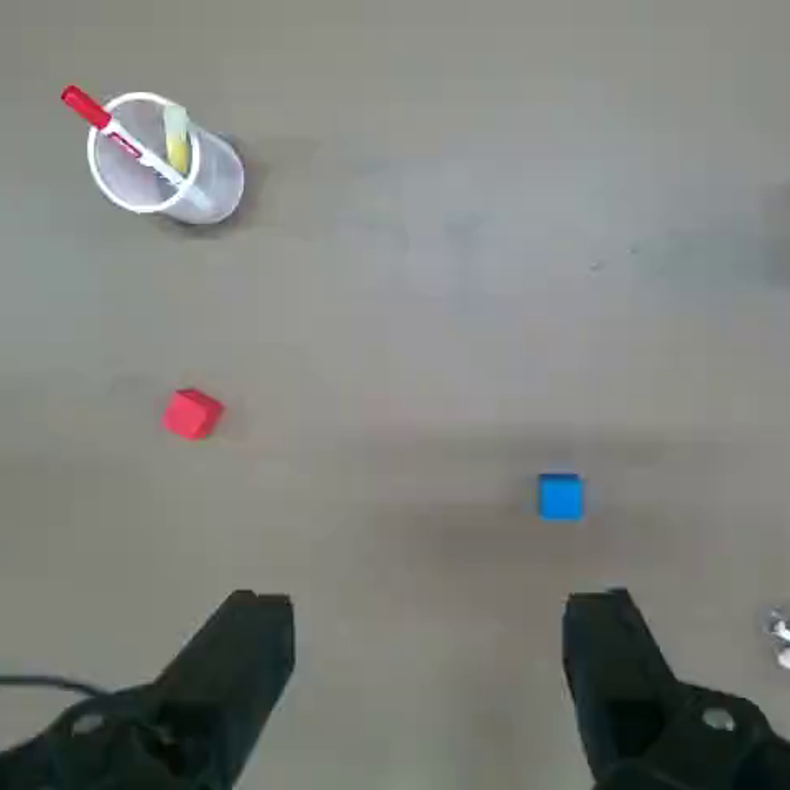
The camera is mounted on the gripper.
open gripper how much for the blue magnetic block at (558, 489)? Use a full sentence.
The blue magnetic block at (558, 489) measures 1.6 inches across.
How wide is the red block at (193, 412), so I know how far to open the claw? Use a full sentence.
The span of the red block at (193, 412) from edge to edge is 1.7 inches.
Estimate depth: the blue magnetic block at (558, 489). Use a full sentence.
The blue magnetic block at (558, 489) appears at a camera distance of 22.8 inches.
